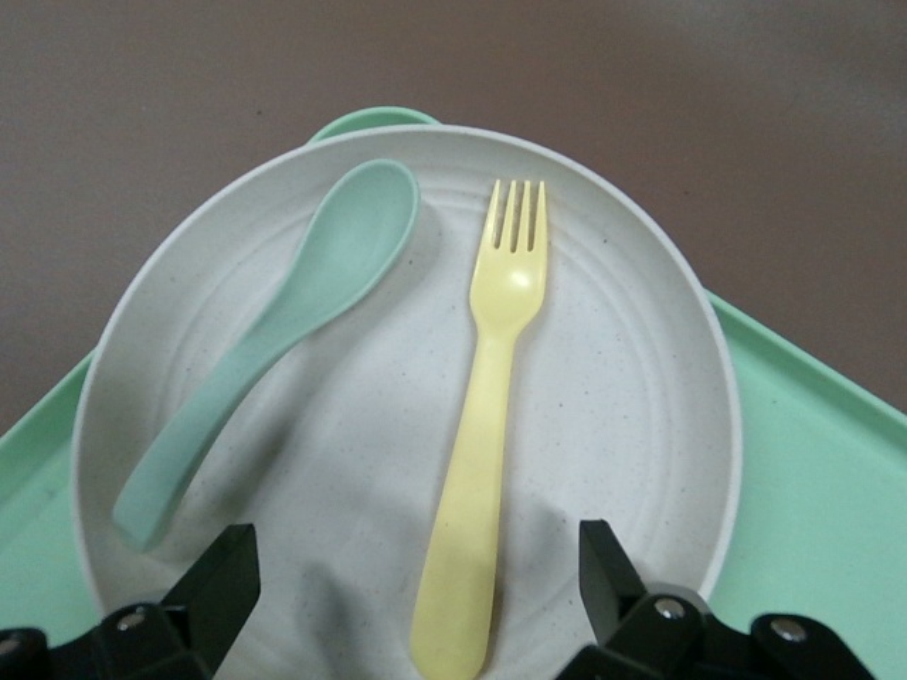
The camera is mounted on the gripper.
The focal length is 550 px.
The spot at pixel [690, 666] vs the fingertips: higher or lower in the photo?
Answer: The spot at pixel [690, 666] is lower in the photo.
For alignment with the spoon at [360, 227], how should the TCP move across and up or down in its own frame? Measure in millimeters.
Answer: Move 21 millimeters left and 95 millimeters up.
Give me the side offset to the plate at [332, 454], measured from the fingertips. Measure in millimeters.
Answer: I'd say 30 millimeters left.
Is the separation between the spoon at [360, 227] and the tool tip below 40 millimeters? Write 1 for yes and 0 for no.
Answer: 0
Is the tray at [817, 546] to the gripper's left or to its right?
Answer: I'd say right.
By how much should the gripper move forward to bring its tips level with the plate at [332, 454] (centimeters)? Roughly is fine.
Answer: I'd say 2 centimeters.
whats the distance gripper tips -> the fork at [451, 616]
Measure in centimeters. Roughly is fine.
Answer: About 2 centimeters.
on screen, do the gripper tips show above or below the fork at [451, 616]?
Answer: In the 2D image, the gripper tips are above the fork at [451, 616].
